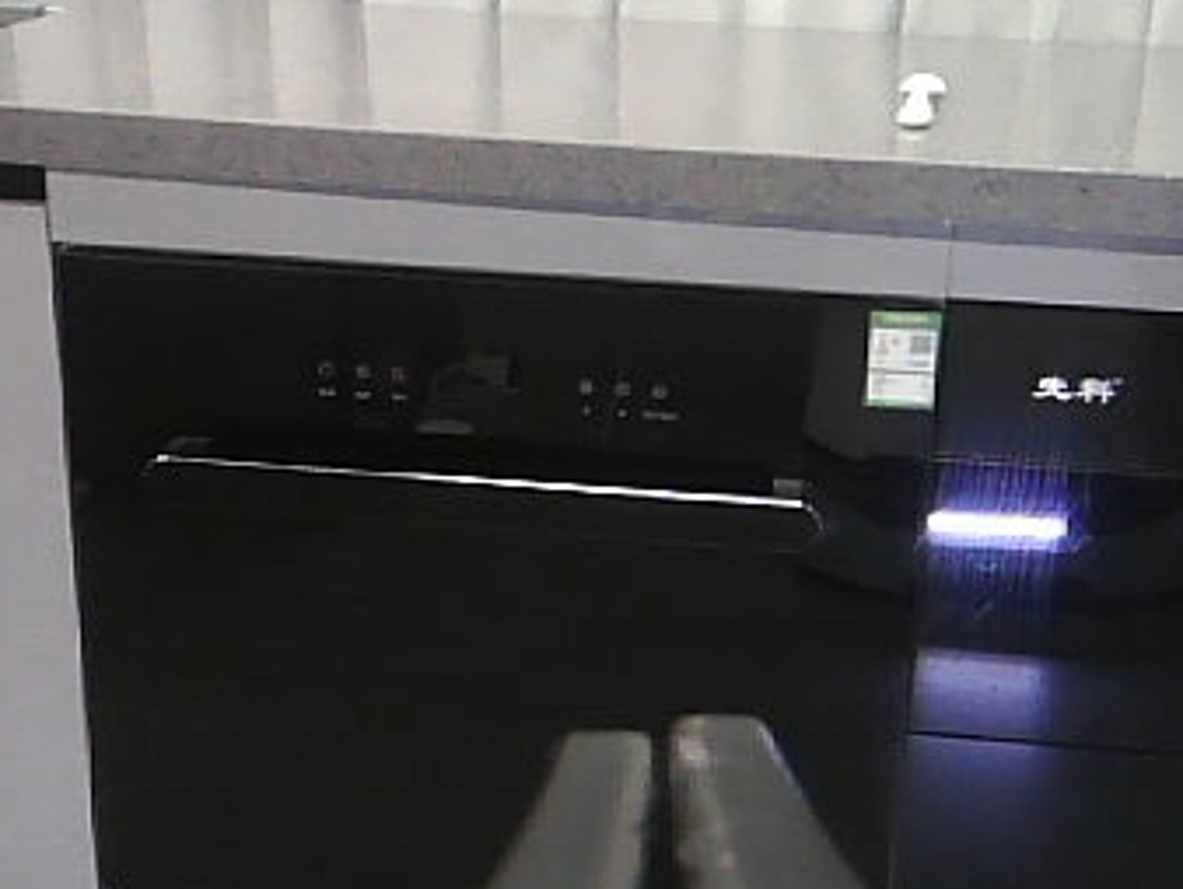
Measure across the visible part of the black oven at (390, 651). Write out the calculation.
Actual size ≈ 57.1 cm
Edges: (87, 633), (907, 684)
Apparent size = √((907 − 87)² + (684 − 633)²) = 822 px
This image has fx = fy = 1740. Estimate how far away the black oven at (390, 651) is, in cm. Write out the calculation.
Depth = focal length × actual size ÷ apparent size = 1740 × 57.1 ÷ 822 = 120.9 cm
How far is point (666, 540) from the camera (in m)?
1.160
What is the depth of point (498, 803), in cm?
124.8
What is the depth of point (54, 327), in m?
1.157
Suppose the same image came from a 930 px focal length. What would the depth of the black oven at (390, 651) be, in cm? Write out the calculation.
Depth = focal length × actual size ÷ apparent size = 930 × 57.1 ÷ 822 = 64.6 cm
